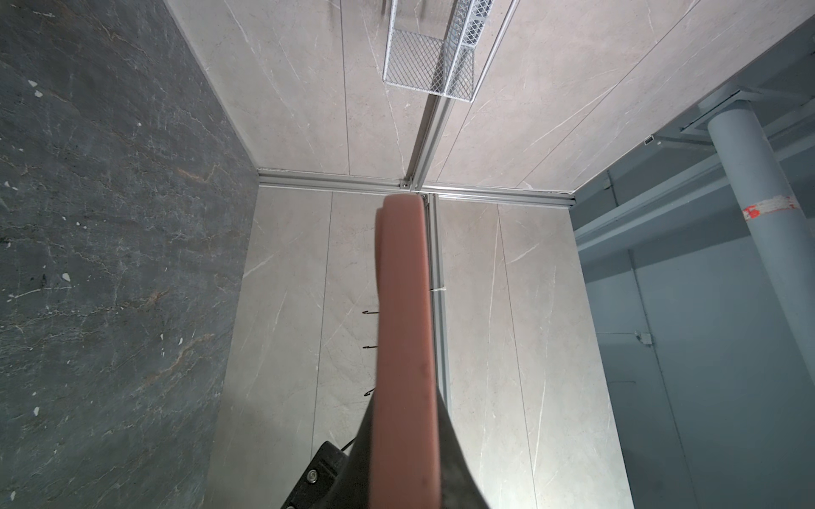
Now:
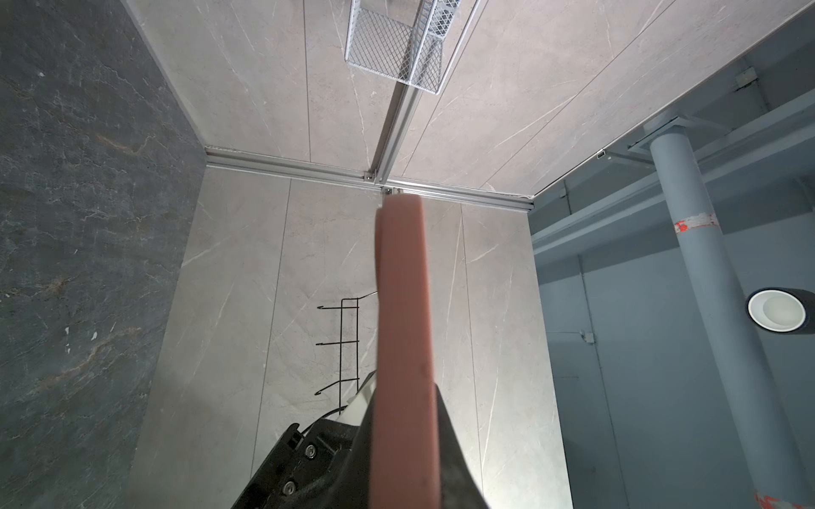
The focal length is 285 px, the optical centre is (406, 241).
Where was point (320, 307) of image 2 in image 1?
[365, 312]
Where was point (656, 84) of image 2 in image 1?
[709, 63]
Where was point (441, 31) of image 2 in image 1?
[471, 40]
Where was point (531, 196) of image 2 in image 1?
[572, 191]
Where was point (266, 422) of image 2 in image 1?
[321, 420]
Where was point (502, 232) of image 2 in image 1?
[542, 230]
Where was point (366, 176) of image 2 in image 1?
[401, 184]
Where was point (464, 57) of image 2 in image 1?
[495, 61]
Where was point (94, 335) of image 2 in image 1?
[181, 340]
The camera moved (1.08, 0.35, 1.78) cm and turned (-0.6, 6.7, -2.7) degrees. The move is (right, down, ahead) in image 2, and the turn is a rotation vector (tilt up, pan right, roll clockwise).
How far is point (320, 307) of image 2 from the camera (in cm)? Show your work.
Match in image 1: (365, 312)
Lens distortion: small
Without the rotation = (365, 312) rotated by (0.6, -6.7, 2.7) degrees = (327, 308)
Disparity in x = 327 − 320 = 7 px, too small to triangulate
Estimated depth ≈ 69.4 cm
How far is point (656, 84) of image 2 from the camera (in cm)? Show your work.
Match in image 1: (709, 63)
Lens distortion: small, but non-square pixels can throw off triangulation
Estimated depth ≈ 54.0 cm
